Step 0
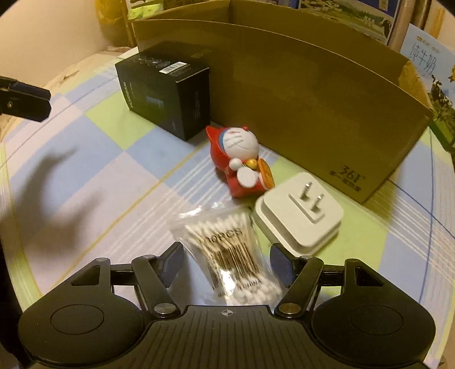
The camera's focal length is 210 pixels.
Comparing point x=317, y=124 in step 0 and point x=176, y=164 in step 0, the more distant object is point x=176, y=164 in step 0.
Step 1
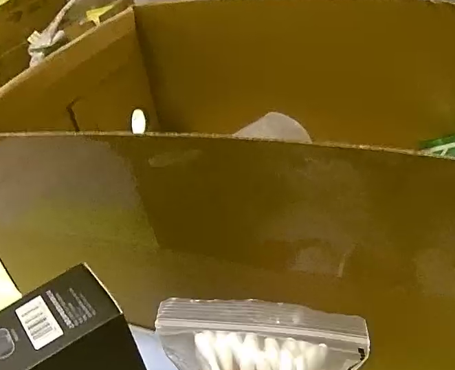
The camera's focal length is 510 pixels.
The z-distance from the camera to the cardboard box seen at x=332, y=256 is 0.193 m.
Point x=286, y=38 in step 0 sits 0.120 m from the camera.
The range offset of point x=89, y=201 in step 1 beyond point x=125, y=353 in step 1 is 0.041 m.
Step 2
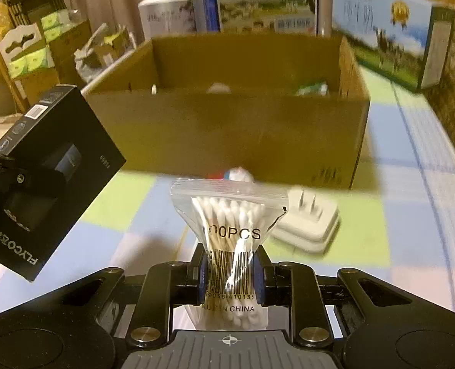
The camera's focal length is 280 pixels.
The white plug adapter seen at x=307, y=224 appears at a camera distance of 0.269 m.
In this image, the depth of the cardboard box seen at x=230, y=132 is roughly 0.306 m.
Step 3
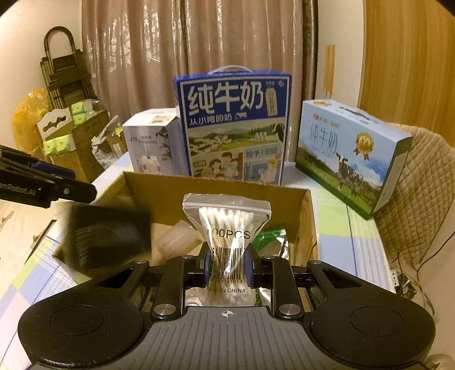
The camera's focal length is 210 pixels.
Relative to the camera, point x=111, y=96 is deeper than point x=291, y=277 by 1.403 m.
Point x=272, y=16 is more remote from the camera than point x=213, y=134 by 0.531 m.
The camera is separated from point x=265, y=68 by 1.150 m.
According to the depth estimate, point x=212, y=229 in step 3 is 0.138 m from the camera.
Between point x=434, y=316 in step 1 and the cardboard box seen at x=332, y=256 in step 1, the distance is 0.048 m.
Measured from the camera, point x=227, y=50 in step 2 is 0.440 m away.
